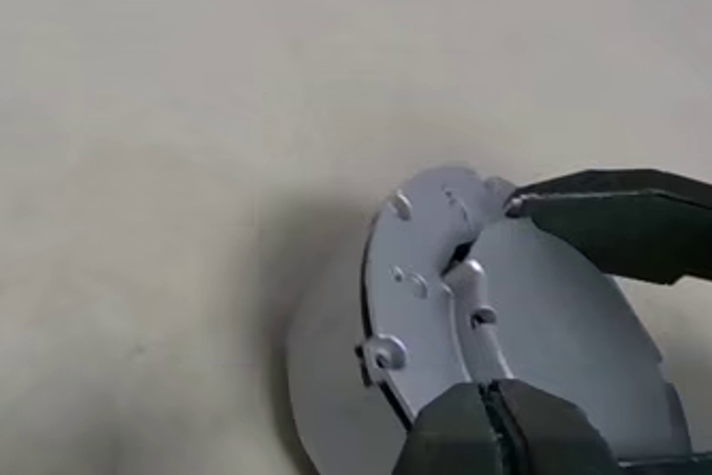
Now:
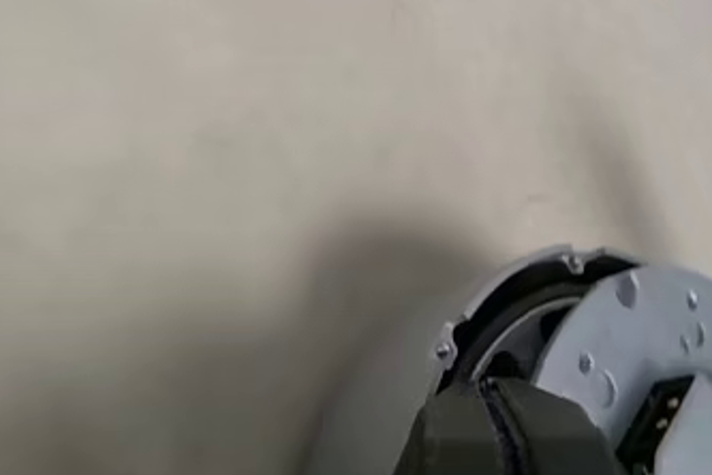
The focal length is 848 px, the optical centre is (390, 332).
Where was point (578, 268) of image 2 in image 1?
moved
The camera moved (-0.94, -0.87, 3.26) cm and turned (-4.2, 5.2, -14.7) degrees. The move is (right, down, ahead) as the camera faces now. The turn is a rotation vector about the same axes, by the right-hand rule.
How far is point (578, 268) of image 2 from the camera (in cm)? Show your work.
Match in image 1: it moved, so can't triangulate
Depth by eye ~ 14.1 cm
